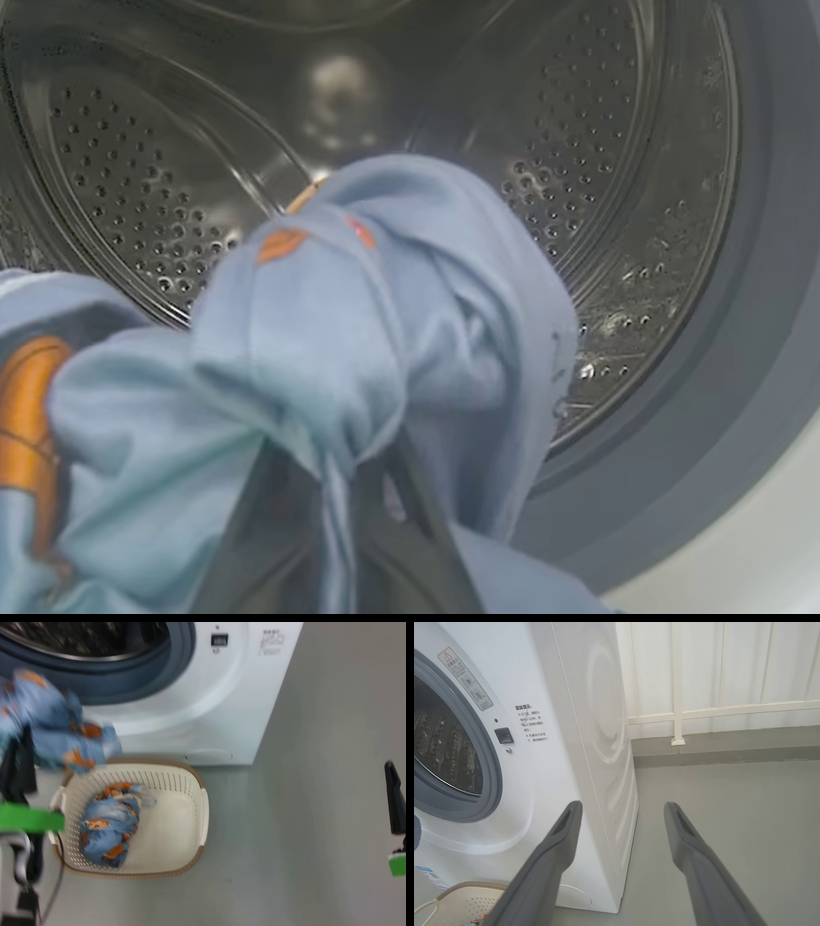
[INFO] the surface at (x=274, y=486) depth from viewpoint (inches): 3
[INFO] the grey-blue gasket at (x=810, y=217) depth value (inches): 10
[INFO] estimated depth of the surface at (x=299, y=128) (inches): 22
[INFO] depth at the surface at (x=344, y=516) (inches): 3
[INFO] depth reading for the perforated steel drum at (x=327, y=68) (inches): 21
[INFO] point-to-point distance the perforated steel drum at (x=327, y=68)–the grey-blue gasket at (x=810, y=217) (inches): 15
